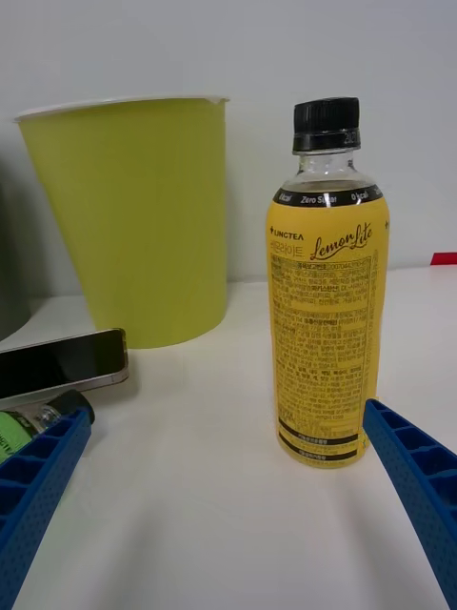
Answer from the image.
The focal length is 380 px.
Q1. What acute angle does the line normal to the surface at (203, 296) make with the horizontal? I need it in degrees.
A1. 4

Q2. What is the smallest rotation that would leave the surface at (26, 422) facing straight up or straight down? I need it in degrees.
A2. 45

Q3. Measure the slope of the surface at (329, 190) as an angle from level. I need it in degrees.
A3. 37

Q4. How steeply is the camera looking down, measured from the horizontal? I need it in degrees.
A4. 24

